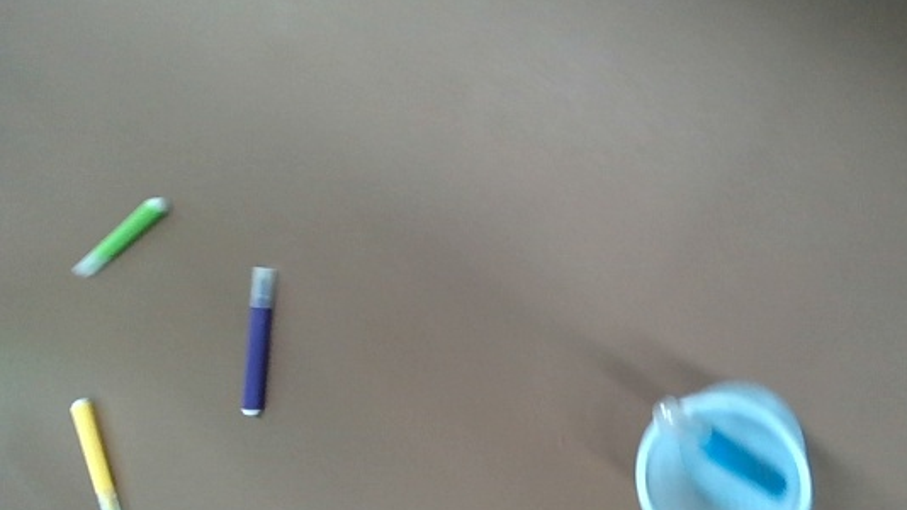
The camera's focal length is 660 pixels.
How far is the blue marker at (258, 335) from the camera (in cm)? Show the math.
Physical size ≈ 13.2 cm
Opposite edges: (252, 416), (264, 267)
Size in the image = √((264 − 252)² + (416 − 267)²) = 149 px
Distance from the camera = focal length × physical size ÷ size in the image = 660 × 13.2 ÷ 149 = 58.5 cm
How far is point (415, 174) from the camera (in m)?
0.521
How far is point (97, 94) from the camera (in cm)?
66.5
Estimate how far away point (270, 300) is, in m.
0.579
